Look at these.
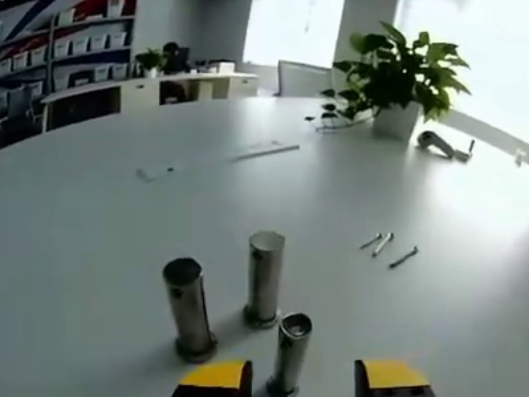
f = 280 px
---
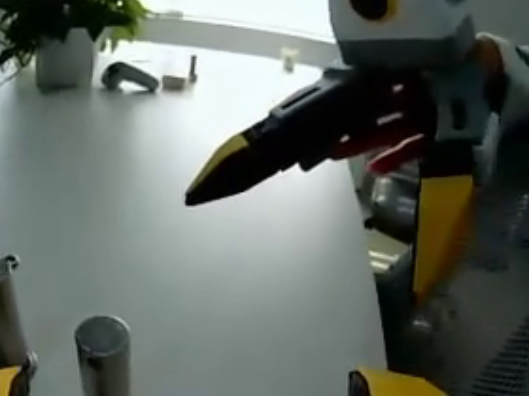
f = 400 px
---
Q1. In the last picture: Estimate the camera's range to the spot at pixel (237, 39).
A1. I'd say 2.287 m.

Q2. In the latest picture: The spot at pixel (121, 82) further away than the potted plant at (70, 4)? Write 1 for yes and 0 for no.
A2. 1

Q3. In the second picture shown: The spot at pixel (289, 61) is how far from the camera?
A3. It's 1.562 m away.

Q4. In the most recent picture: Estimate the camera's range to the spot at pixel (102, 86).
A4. Maybe 0.778 m.

